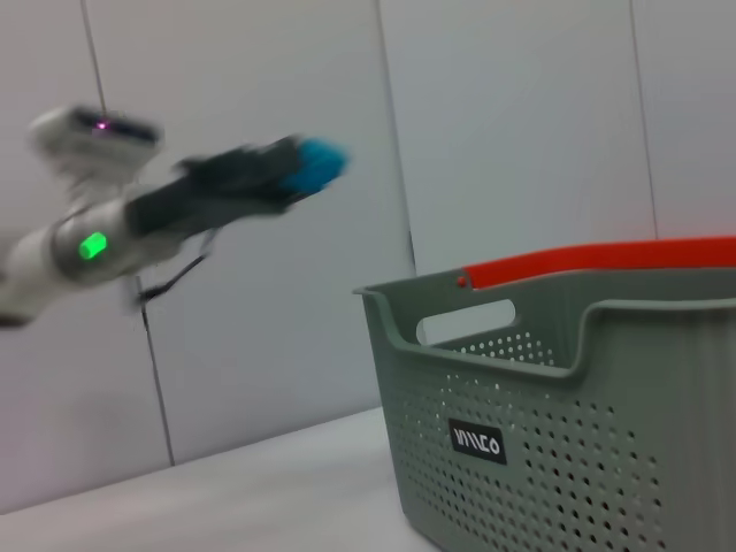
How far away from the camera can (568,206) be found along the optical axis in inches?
27.79

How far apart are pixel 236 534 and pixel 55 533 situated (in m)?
0.21

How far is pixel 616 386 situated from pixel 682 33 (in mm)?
368

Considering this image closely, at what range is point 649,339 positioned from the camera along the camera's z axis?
0.999ft

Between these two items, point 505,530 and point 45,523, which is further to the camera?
point 45,523

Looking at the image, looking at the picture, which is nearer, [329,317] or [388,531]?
[388,531]

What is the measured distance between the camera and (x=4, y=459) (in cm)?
79.9

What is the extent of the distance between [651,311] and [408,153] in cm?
67.0

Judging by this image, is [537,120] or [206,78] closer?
[537,120]

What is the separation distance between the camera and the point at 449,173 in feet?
2.85

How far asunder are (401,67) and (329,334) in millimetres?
366

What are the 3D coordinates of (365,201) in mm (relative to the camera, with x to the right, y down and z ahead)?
(-14, -104, 950)

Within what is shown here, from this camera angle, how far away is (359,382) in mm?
951

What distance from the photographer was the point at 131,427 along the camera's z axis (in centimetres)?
85.3

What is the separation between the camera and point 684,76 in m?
0.57

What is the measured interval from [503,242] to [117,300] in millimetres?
464

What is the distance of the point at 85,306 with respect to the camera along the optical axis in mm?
831

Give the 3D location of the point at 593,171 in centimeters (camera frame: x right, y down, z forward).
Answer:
(21.0, -10.2, 67.2)

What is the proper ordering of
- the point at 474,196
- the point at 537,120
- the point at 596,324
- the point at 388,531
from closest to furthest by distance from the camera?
1. the point at 596,324
2. the point at 388,531
3. the point at 537,120
4. the point at 474,196

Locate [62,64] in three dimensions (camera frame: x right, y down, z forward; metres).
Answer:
(-0.360, -0.245, 0.809)

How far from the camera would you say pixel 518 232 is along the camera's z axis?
0.78 m

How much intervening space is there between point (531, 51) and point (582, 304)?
26.5cm

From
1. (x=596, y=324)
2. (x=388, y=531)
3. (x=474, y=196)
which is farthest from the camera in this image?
(x=474, y=196)
